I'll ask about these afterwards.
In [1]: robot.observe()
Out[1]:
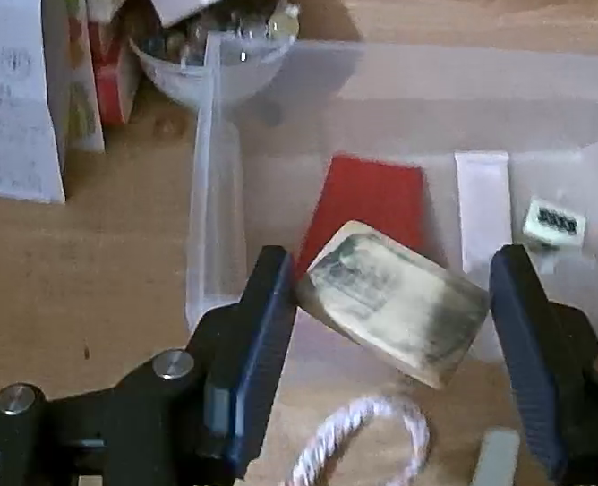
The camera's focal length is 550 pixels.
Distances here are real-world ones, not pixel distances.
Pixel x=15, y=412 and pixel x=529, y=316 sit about 8.5 cm from each other.
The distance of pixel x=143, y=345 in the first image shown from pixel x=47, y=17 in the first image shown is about 15.1 cm.
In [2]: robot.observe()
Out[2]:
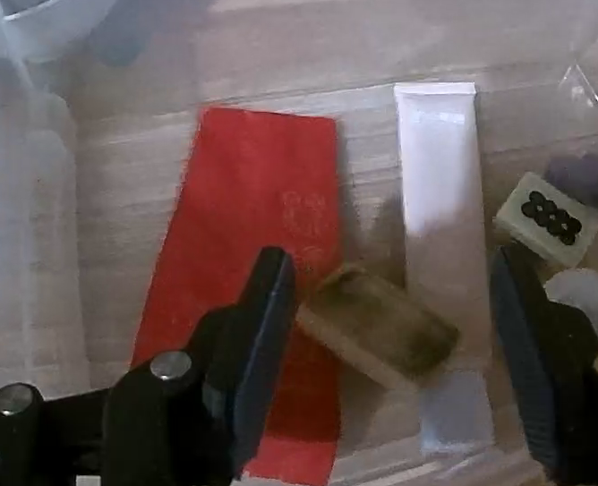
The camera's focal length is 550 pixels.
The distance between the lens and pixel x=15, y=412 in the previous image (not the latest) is 7.4 cm.
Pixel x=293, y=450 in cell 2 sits 13.5 cm from the camera.
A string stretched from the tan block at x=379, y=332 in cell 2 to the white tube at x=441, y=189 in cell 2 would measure 6.8 cm.
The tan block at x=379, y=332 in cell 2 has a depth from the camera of 14.3 cm.
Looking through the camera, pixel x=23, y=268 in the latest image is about 15.0 cm away.
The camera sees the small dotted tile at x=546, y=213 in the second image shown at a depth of 17.5 cm.
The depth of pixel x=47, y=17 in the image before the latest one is 21.4 cm.
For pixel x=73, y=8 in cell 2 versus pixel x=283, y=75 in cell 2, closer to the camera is pixel x=73, y=8 in cell 2.
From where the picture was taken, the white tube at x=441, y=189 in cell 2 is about 18.7 cm away.
